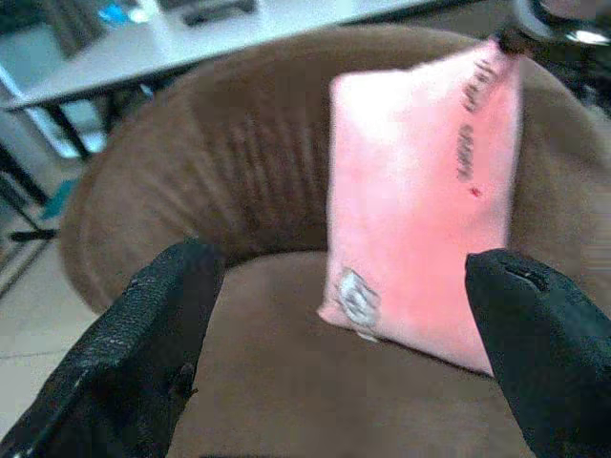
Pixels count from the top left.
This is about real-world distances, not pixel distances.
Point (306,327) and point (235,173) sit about 30 cm from each other.
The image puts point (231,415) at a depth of 54 cm.
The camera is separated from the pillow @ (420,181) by 47 cm.
